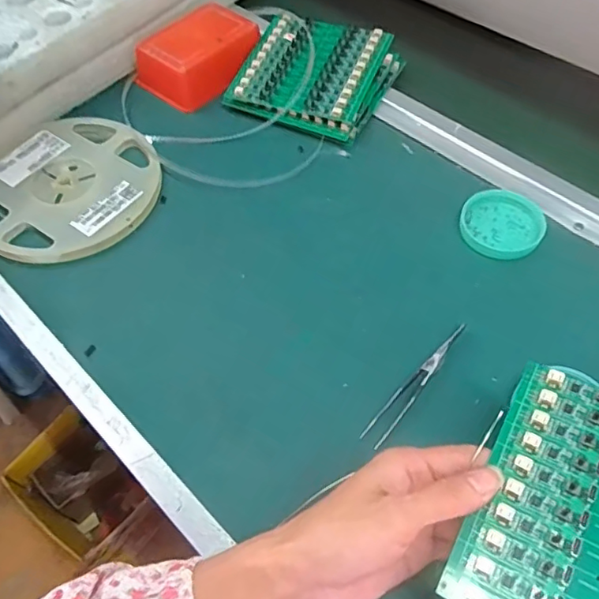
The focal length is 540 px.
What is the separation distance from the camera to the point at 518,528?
0.275m

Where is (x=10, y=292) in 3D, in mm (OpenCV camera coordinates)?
(-242, -6, 449)

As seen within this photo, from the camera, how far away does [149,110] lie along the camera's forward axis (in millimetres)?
583

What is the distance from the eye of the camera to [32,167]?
0.520 metres

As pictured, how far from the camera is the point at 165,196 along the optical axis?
0.501 metres

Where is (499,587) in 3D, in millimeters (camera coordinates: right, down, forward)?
(95, 137, 261)

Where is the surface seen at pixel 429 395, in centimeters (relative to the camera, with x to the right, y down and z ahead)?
(9.3, 6.9, 39.0)

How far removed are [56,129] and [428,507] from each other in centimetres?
50.3

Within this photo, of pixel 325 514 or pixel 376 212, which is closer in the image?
pixel 325 514

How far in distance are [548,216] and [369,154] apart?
6.71 inches

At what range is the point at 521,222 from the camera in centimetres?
47.2

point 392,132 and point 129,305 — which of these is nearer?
point 129,305

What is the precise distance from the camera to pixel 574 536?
0.268 m

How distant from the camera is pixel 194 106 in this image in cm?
57.7

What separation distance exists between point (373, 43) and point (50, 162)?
0.352 meters

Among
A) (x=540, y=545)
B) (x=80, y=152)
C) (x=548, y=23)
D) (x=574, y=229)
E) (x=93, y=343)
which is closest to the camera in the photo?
(x=540, y=545)

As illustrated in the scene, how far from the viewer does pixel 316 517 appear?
0.285 m

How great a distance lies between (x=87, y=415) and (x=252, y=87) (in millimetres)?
360

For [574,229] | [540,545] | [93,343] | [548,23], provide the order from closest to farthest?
[540,545]
[93,343]
[574,229]
[548,23]

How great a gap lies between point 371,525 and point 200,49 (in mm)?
496

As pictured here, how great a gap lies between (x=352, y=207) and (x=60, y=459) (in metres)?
0.831

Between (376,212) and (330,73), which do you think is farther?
(330,73)

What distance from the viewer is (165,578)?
11.65 inches
